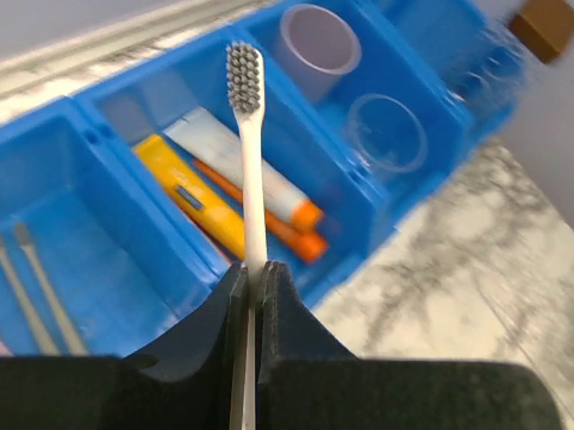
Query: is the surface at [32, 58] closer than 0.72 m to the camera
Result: Yes.
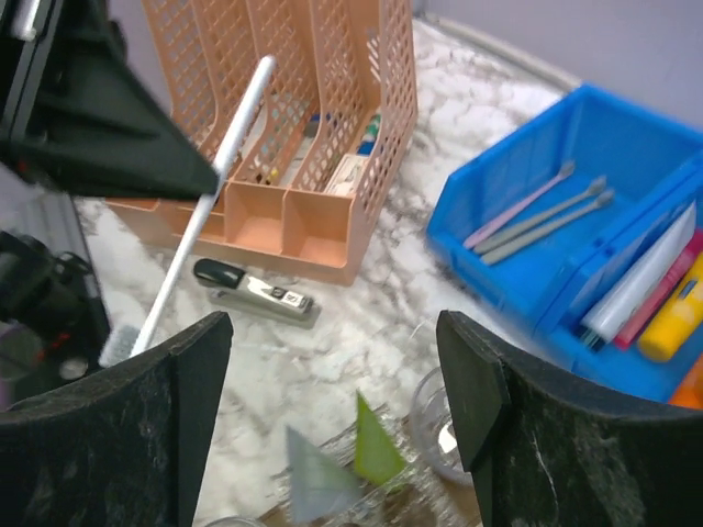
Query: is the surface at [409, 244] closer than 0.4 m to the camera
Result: No.
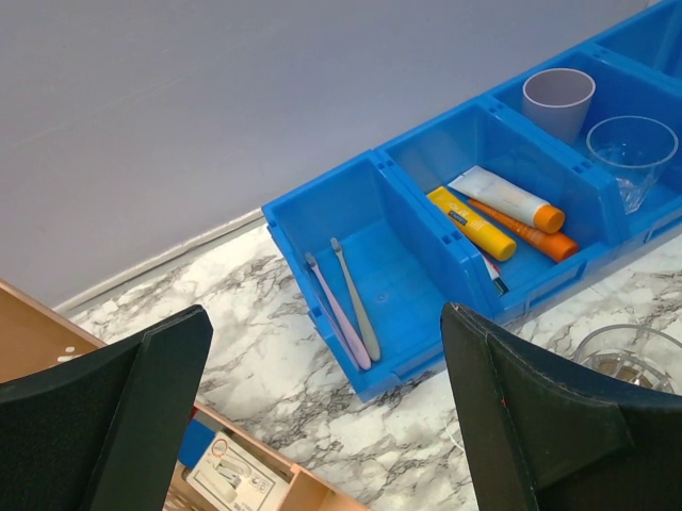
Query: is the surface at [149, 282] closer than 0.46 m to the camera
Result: No.
